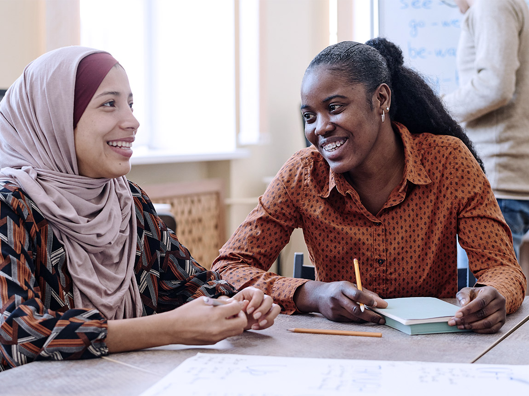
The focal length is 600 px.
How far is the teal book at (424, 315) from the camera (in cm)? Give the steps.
Opposite edges: (367, 307), (468, 330)
True size ≈ 19.7 cm
Apparent size = √((468 − 367)² + (330 − 307)²) = 104 px
Distance = focal length × true size / apparent size = 600 × 19.7 / 104 = 113.7 cm
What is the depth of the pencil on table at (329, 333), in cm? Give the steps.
Opposite edges: (287, 329), (382, 334)
True size ≈ 17.5 cm
Apparent size = √((382 − 287)² + (334 − 329)²) = 95 px
Distance = focal length × true size / apparent size = 600 × 17.5 / 95 = 110.5 cm
